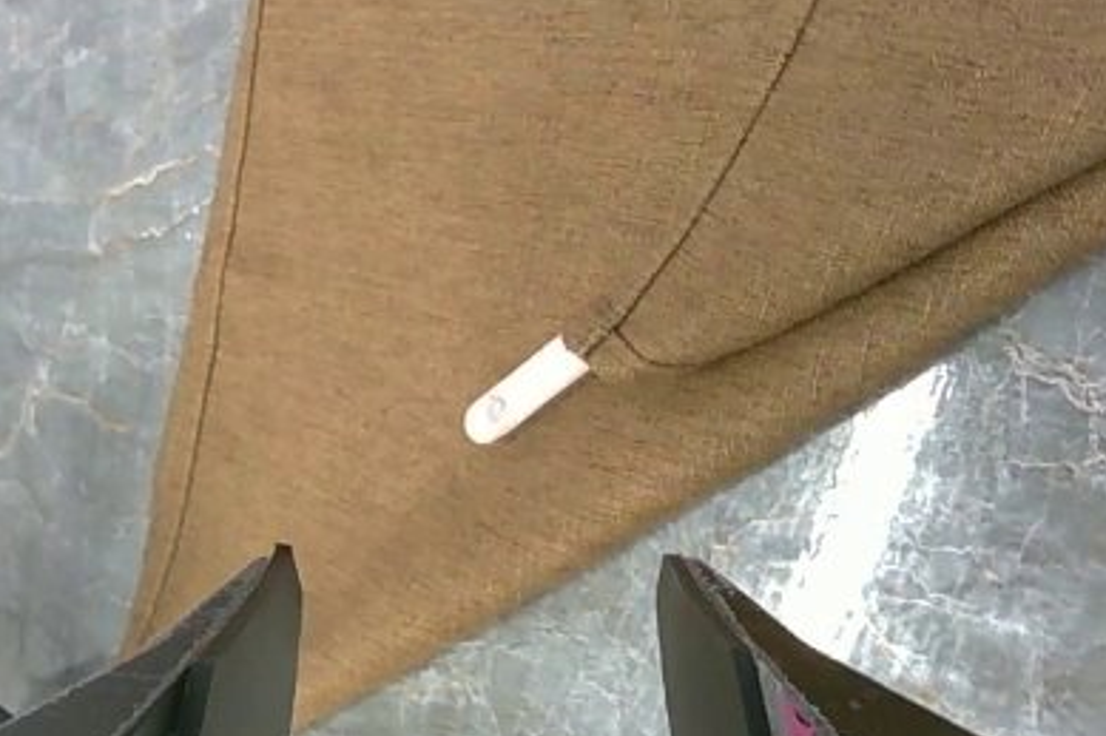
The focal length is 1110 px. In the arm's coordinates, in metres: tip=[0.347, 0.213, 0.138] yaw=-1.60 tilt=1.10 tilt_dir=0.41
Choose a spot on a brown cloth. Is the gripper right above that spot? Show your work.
Brown cloth: pixel (729, 69)
Spot straight below the gripper: (842, 557)
Offset right in the picture ≈ -0.020 m
Offset up in the picture ≈ 0.113 m
Picture right, in the arm's axes = (cos(yaw), sin(yaw)) = (cos(-1.60), sin(-1.60)) = (-0.029, -1.000)
Picture up, in the arm's axes = (-sin(yaw), cos(yaw)) = (1.000, -0.029)
Move = offset right · picture right + offset up · picture up = -0.020 · (-0.029, -1.000) + 0.113 · (1.000, -0.029) = (0.114, 0.017) m
Goal = tip + move = (0.347, 0.213) + (0.114, 0.017) = (0.461, 0.230) m
Length of the move = √(0.114² + 0.017²) = 0.115 m
Lined up (within 0.02 m)? 0.115 ≥ 0.02, so no
